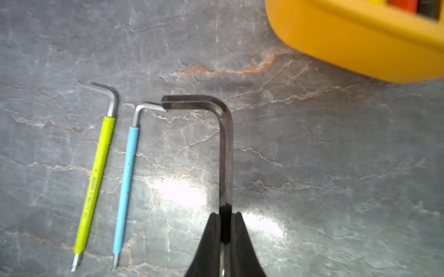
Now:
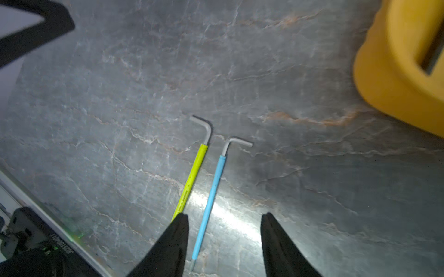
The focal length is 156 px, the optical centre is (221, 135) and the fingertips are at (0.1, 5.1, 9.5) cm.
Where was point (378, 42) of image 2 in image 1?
out of view
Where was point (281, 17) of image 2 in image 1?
out of view
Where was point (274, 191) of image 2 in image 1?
[198, 158]
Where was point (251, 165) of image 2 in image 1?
[170, 133]
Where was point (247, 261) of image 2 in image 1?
[177, 241]
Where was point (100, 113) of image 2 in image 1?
out of view
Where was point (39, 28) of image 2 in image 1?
out of view
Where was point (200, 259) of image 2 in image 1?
[125, 251]
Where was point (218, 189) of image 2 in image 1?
[135, 168]
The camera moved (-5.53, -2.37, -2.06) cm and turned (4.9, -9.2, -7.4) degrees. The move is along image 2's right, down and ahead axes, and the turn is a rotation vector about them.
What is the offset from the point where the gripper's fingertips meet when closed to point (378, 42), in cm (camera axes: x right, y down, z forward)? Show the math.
Match in image 1: out of view, so can't triangulate
Estimated depth ≈ 10.3 cm
Right of the camera ≈ 10.4 cm
Down from the camera ≈ -5.8 cm
Offset = (right, down, depth) - fingertips = (10.4, -5.8, 10.3) - (0.1, 5.1, 9.5) = (10.3, -10.9, 0.8) cm
Between the fingers? no
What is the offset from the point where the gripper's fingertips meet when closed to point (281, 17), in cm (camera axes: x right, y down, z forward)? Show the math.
Match in image 1: out of view, so can't triangulate
Estimated depth ≈ 17.1 cm
Right of the camera ≈ 6.6 cm
Down from the camera ≈ -12.2 cm
Offset = (right, down, depth) - fingertips = (6.6, -12.2, 17.1) - (0.1, 5.1, 9.5) = (6.5, -17.3, 7.6) cm
Between the fingers? no
